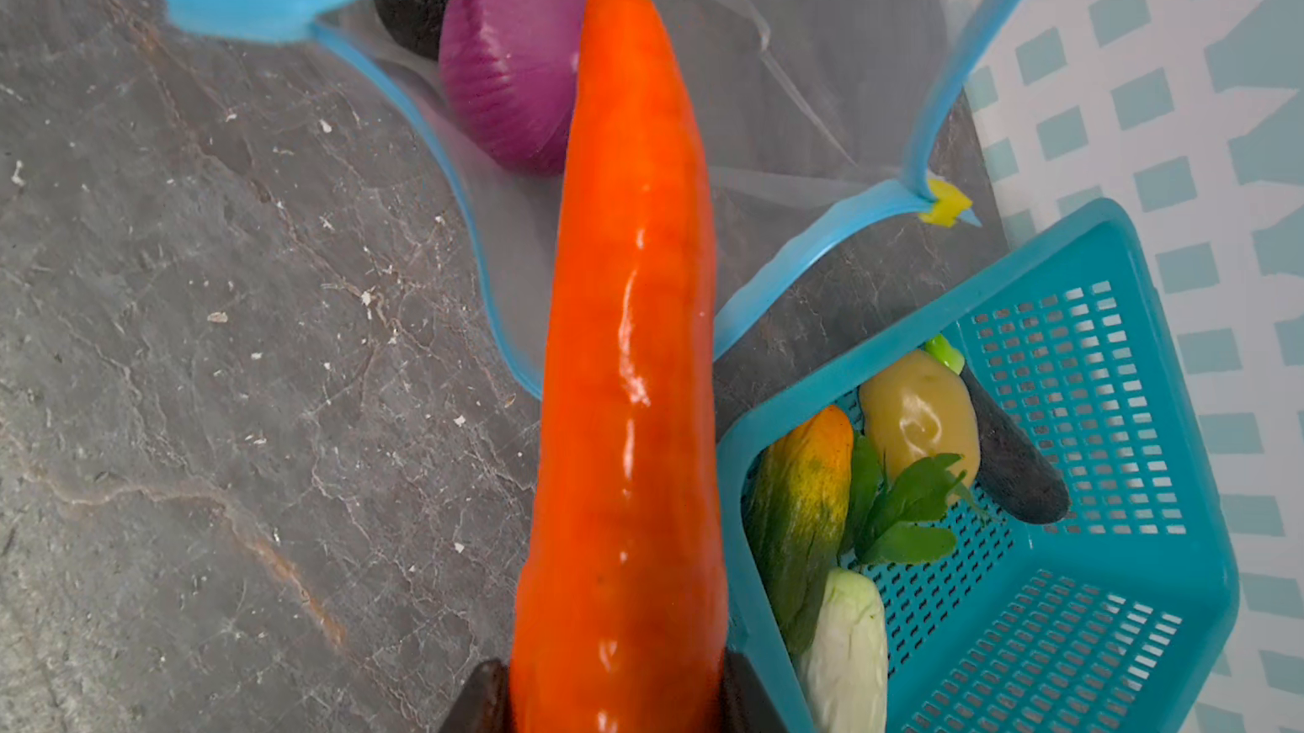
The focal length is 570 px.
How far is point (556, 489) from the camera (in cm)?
8.5
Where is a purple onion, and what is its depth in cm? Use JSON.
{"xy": [515, 13], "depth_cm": 19.4}
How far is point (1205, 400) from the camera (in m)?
0.430
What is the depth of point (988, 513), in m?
0.420
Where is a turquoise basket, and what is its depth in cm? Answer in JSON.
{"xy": [1059, 634], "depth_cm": 36.8}
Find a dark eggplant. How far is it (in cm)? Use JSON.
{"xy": [1020, 476], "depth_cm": 38.2}
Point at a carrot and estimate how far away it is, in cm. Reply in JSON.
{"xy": [621, 589], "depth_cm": 7.8}
